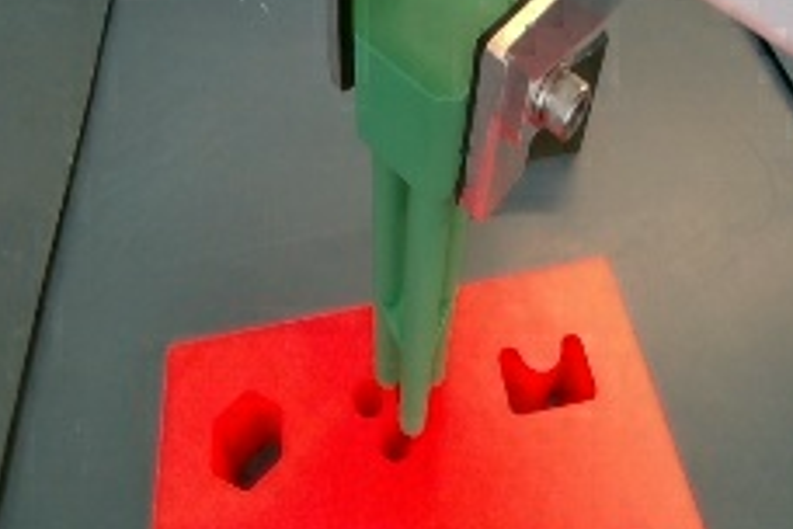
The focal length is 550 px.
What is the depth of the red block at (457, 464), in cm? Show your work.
True span ≈ 22.7 cm
Edges: (161, 464), (679, 464)
Span in pixels = 679 − 161 = 518 px
Distance from the camera = focal length × true span ÷ span in pixels = 550 × 22.7 ÷ 518 = 24.1 cm
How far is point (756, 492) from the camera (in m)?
0.27
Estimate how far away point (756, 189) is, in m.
0.36
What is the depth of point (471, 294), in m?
0.28
